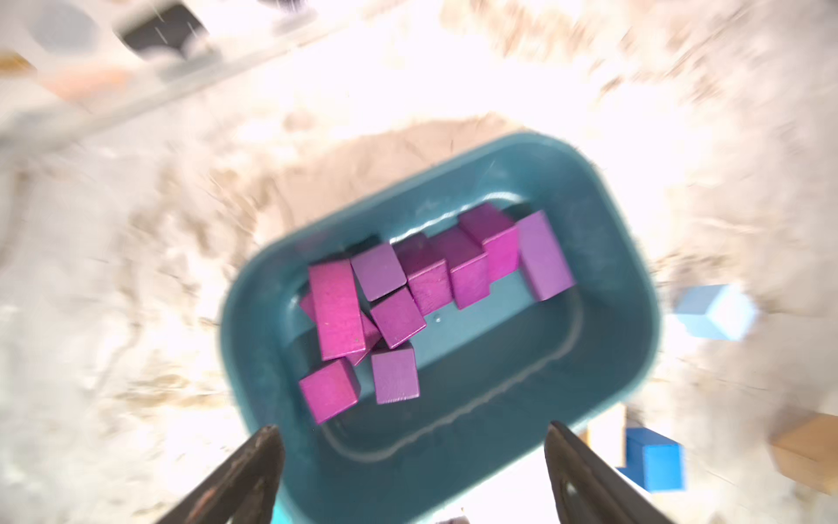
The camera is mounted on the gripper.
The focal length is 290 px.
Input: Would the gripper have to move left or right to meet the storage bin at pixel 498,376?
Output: Right.
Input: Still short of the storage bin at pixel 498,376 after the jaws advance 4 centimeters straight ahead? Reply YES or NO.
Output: YES.
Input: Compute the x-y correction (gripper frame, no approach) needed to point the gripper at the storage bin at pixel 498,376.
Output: 6.4 centimeters right, then 8.2 centimeters down.
